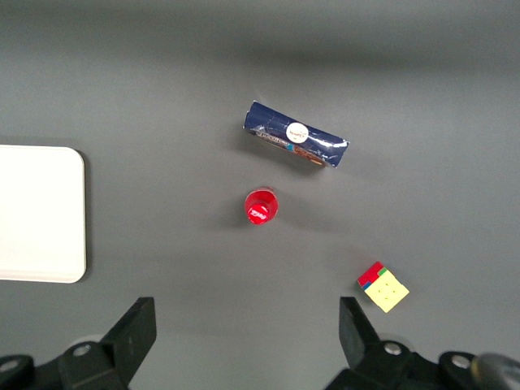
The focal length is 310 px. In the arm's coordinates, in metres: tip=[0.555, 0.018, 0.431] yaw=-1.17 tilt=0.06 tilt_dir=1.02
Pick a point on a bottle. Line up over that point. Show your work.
Bottle: pixel (261, 205)
Spot straight below the gripper: (264, 220)
Gap right in the image ≈ -0.004 m
Gap up in the image ≈ 0.019 m
Image right, in the arm's axes = (cos(yaw), sin(yaw)) = (cos(-1.17), sin(-1.17)) = (0.390, -0.921)
Image up, in the arm's axes = (-sin(yaw), cos(yaw)) = (0.921, 0.390)
Move = gap right × image right + gap up × image up = -0.004 × (0.390, -0.921) + 0.019 × (0.921, 0.390) = (0.016, 0.011) m
Goal = tip + move = (0.555, 0.018) + (0.016, 0.011) = (0.571, 0.029) m
Length of the move = √(0.016² + 0.011²) = 0.019 m
Already lined up (within 0.02 m)? 0.019 < 0.02, so yes
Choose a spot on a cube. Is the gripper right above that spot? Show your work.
Cube: pixel (378, 282)
Spot straight below the gripper: (264, 220)
Gap right in the image ≈ 0.189 m
Gap up in the image ≈ -0.132 m
Image right, in the arm's axes = (cos(yaw), sin(yaw)) = (cos(-1.17), sin(-1.17)) = (0.390, -0.921)
Image up, in the arm's axes = (-sin(yaw), cos(yaw)) = (0.921, 0.390)
Move = gap right × image right + gap up × image up = 0.189 × (0.390, -0.921) + (-0.132) × (0.921, 0.390) = (-0.048, -0.226) m
Goal = tip + move = (0.555, 0.018) + (-0.048, -0.226) = (0.507, -0.208) m
Length of the move = √((-0.048)² + (-0.226)²) = 0.231 m
Lined up (within 0.02 m)? 0.231 ≥ 0.02, so no
